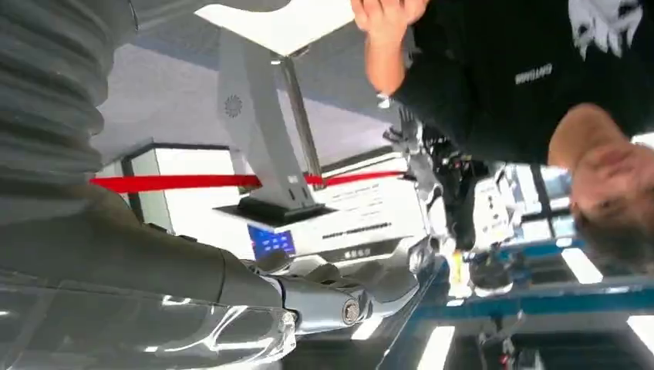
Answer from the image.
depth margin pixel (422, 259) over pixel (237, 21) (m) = 5.17
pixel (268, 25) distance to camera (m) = 0.45
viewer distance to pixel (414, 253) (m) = 5.31
